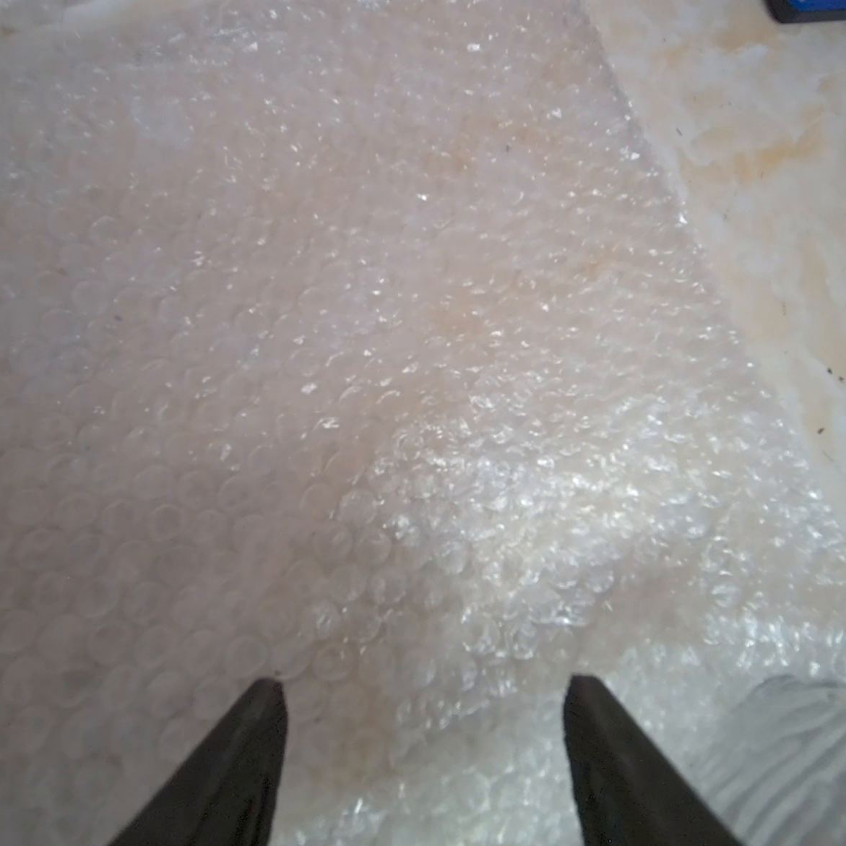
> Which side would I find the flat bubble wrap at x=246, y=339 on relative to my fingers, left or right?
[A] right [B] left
B
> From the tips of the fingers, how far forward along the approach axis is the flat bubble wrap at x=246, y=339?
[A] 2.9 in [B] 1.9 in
A
